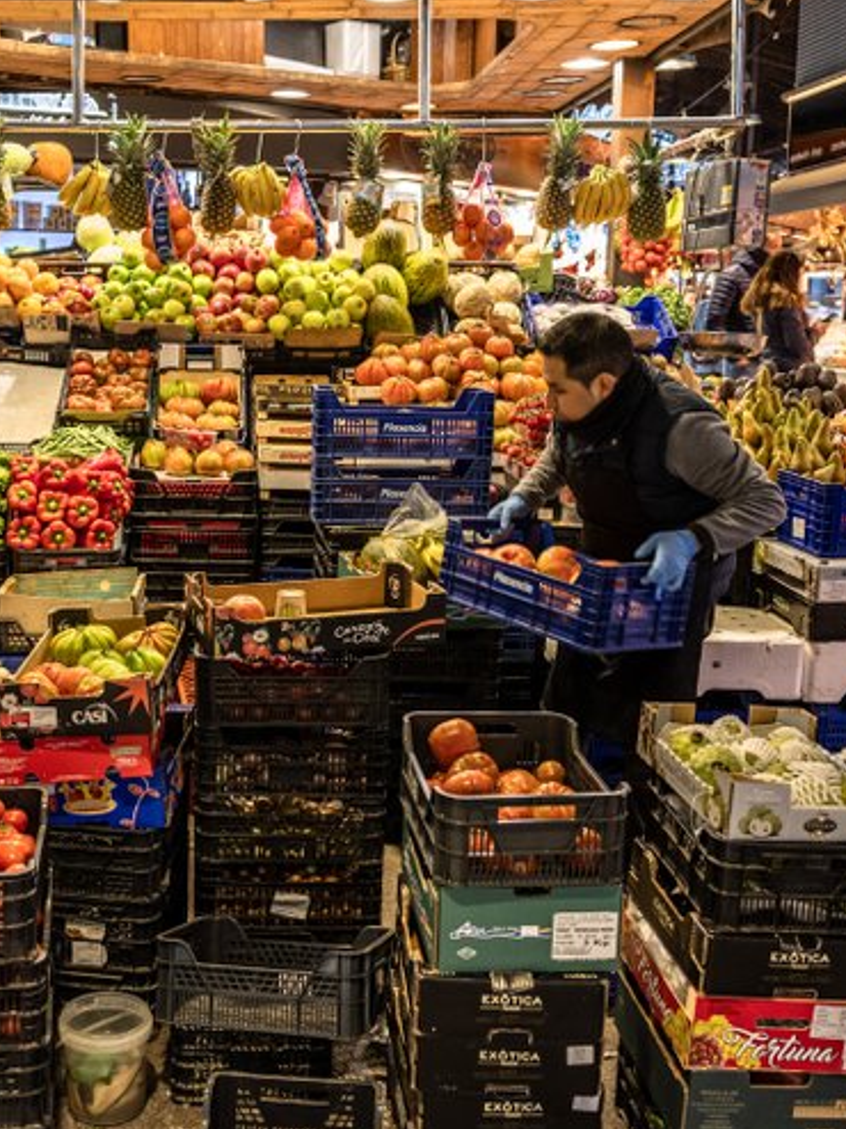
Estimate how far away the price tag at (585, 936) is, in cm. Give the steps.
Endpoints: (551, 935), (619, 935)
Real size ≈ 16.0 cm
Size in the image = 619 - 551 = 68 px
Focal length ≈ 1300 px
Distance from the camera = focal length · real size / size in the image = 1300 · 16.0 / 68 = 305.9 cm
